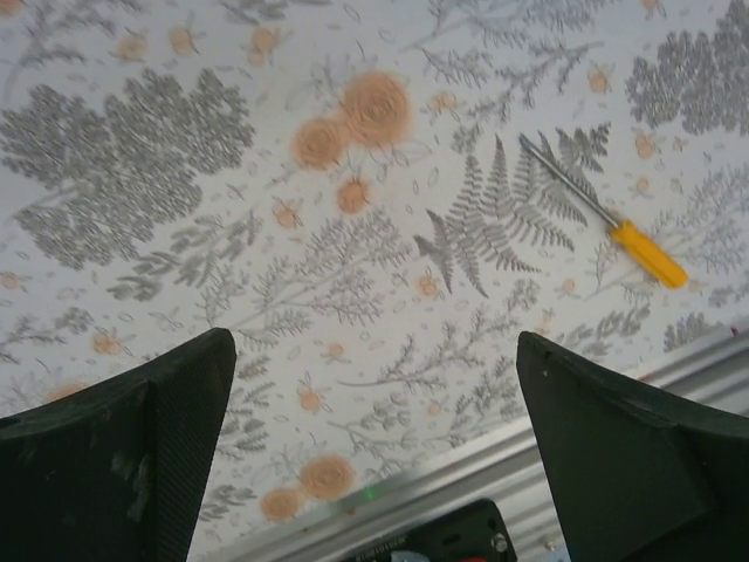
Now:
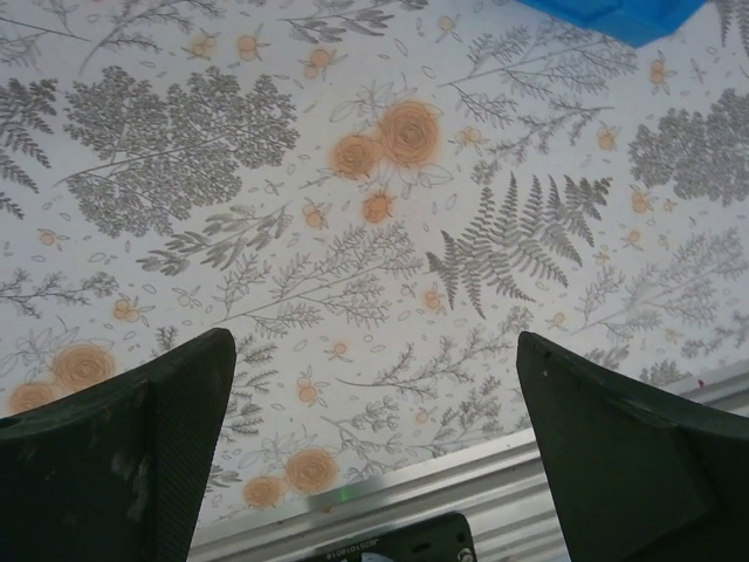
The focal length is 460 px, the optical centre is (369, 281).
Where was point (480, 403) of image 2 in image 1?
[494, 386]
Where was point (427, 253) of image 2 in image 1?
[415, 237]
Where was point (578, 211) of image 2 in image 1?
[576, 166]
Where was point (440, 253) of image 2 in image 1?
[429, 235]
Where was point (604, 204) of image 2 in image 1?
[604, 154]
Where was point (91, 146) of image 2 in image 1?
[35, 177]
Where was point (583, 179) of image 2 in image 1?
[577, 130]
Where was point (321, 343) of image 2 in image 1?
[315, 348]
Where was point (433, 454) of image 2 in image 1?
[452, 445]
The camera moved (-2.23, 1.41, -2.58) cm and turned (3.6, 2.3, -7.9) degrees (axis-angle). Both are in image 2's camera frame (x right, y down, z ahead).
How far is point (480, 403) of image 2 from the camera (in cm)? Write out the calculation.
Same point in image 1: (494, 386)
Lens distortion: small
Corrected for the turn = (494, 386) rotated by (-3.6, -2.3, 7.9) degrees = (459, 431)
Parallax in y = 431 - 403 = 28 px
Pixels from centre = 431 - 281 = 150 px
Depth = (focal length × move down - pixels from centre × move ahead) / parallax = (460 × 1.41 - 150 × (-2.58)) / 28 = (648.6 - (-387)) / 28 = 1035.6 / 28 = 37.0 cm
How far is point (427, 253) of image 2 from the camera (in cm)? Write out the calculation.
Same point in image 1: (415, 237)
Lens distortion: small
Corrected for the turn = (415, 237) rotated by (-3.6, -2.3, 7.9) degrees = (400, 271)
Parallax in x = 400 - 427 = -27 px
Pixels from centre = 400 - 369 = 31 px
Depth = (focal length × move right - pixels from centre × move ahead) / parallax = (460 × (-2.23) - 31 × (-2.58)) / (-27) = (-1025.8 - (-79.98)) / (-27) = -945.82 / (-27) = 35.0 cm
